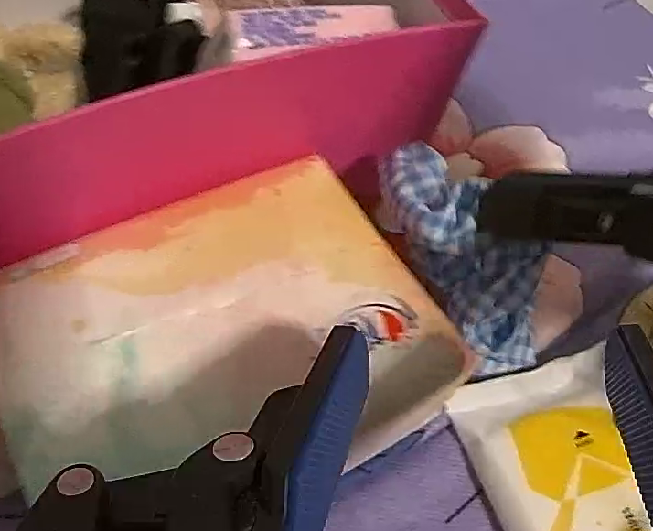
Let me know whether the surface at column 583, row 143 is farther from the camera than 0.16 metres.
yes

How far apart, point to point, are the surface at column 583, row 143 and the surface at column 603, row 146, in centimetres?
1.3 centimetres

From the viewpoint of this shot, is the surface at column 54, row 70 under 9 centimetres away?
no

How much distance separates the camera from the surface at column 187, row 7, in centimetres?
22.1 centimetres

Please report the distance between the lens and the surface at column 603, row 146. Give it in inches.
11.2 inches

